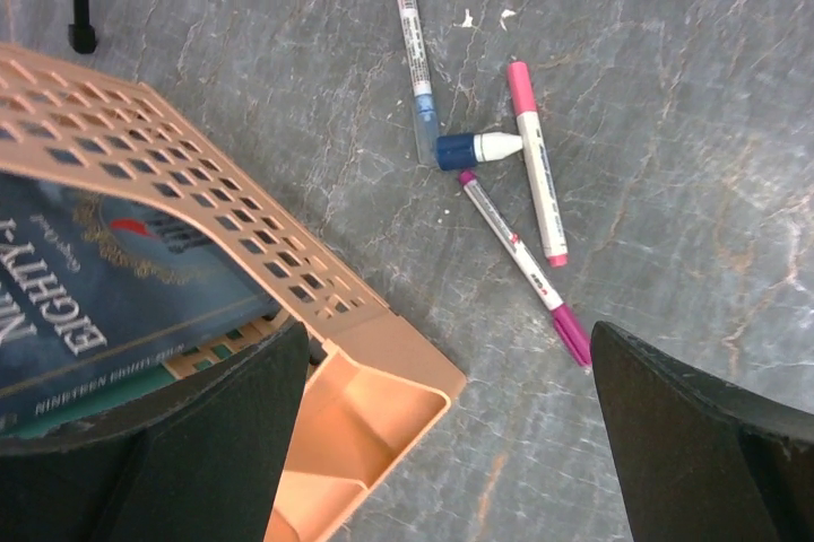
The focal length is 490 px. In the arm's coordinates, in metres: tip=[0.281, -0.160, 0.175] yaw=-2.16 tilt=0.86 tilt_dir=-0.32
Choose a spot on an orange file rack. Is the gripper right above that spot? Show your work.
Orange file rack: pixel (76, 129)
Spot straight below the gripper: (528, 286)
Offset right in the image ~ -0.216 m
Offset up in the image ~ 0.087 m
Image right, in the arm's axes = (cos(yaw), sin(yaw)) = (cos(-2.16), sin(-2.16)) = (-0.556, -0.831)
Image up, in the arm's axes = (-sin(yaw), cos(yaw)) = (0.831, -0.556)
Move = offset right * image right + offset up * image up = -0.216 * (-0.556, -0.831) + 0.087 * (0.831, -0.556) = (0.192, 0.131) m
New position = tip + move = (0.281, -0.160) + (0.192, 0.131) = (0.473, -0.029) m
Distance to move = sqrt(0.192**2 + 0.131**2) = 0.232 m
Lined up (within 0.02 m)? 0.232 >= 0.02, so no
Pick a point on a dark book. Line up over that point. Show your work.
Dark book: pixel (106, 288)
Spot straight below the gripper: (528, 286)
Offset right in the image ~ -0.186 m
Offset up in the image ~ 0.007 m
Image right, in the arm's axes = (cos(yaw), sin(yaw)) = (cos(-2.16), sin(-2.16)) = (-0.556, -0.831)
Image up, in the arm's axes = (-sin(yaw), cos(yaw)) = (0.831, -0.556)
Move = offset right * image right + offset up * image up = -0.186 * (-0.556, -0.831) + 0.007 * (0.831, -0.556) = (0.109, 0.151) m
New position = tip + move = (0.281, -0.160) + (0.109, 0.151) = (0.390, -0.009) m
Distance to move = sqrt(0.109**2 + 0.151**2) = 0.186 m
Already lined up (within 0.02 m)? 0.186 >= 0.02, so no
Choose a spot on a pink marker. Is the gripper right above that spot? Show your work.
Pink marker: pixel (519, 79)
Spot straight below the gripper: (528, 286)
Offset right in the image ~ -0.003 m
Offset up in the image ~ 0.124 m
Image right, in the arm's axes = (cos(yaw), sin(yaw)) = (cos(-2.16), sin(-2.16)) = (-0.556, -0.831)
Image up, in the arm's axes = (-sin(yaw), cos(yaw)) = (0.831, -0.556)
Move = offset right * image right + offset up * image up = -0.003 * (-0.556, -0.831) + 0.124 * (0.831, -0.556) = (0.105, -0.066) m
New position = tip + move = (0.281, -0.160) + (0.105, -0.066) = (0.386, -0.226) m
Distance to move = sqrt(0.105**2 + (-0.066)**2) = 0.124 m
Lined up (within 0.02 m)? 0.124 >= 0.02, so no
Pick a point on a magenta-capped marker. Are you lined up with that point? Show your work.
Magenta-capped marker: pixel (572, 333)
Spot straight below the gripper: (528, 286)
Offset right in the image ~ 0.027 m
Offset up in the image ~ -0.026 m
Image right, in the arm's axes = (cos(yaw), sin(yaw)) = (cos(-2.16), sin(-2.16)) = (-0.556, -0.831)
Image up, in the arm's axes = (-sin(yaw), cos(yaw)) = (0.831, -0.556)
Move = offset right * image right + offset up * image up = 0.027 * (-0.556, -0.831) + (-0.026) * (0.831, -0.556) = (-0.037, -0.008) m
New position = tip + move = (0.281, -0.160) + (-0.037, -0.008) = (0.244, -0.168) m
Distance to move = sqrt((-0.037)**2 + (-0.008)**2) = 0.038 m
Lined up (within 0.02 m)? 0.038 >= 0.02, so no
